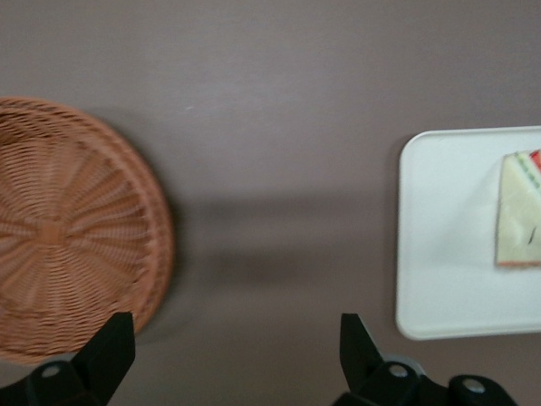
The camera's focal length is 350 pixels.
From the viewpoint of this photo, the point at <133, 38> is 0.38 metres away.
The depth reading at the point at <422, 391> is 0.10 metres.
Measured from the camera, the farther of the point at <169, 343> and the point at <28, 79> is the point at <169, 343>.
